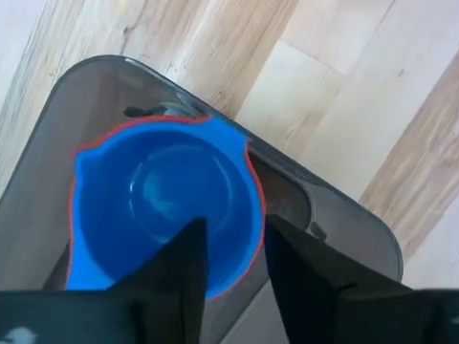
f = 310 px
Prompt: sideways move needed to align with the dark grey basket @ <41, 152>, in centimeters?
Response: 11.6 centimeters to the left

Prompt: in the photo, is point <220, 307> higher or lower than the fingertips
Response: lower

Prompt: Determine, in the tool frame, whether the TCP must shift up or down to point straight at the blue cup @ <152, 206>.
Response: down

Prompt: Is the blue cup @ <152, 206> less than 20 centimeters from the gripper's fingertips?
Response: yes

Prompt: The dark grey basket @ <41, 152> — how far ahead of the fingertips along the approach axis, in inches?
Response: ~3.6 inches

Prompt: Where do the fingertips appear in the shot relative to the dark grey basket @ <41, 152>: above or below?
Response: below

